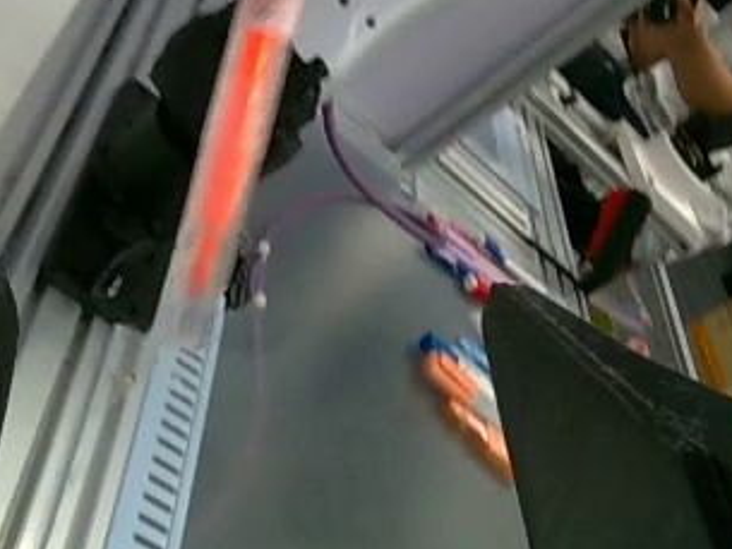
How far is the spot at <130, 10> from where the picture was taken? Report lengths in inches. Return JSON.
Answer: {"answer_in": 27.4}
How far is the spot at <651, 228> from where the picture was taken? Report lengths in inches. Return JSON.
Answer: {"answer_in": 58.0}
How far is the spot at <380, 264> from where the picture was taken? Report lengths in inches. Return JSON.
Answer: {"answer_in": 29.8}
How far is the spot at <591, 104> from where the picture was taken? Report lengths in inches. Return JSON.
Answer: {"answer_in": 59.0}
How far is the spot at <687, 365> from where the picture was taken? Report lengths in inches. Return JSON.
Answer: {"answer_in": 91.4}
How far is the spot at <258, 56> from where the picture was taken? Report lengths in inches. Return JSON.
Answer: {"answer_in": 5.5}
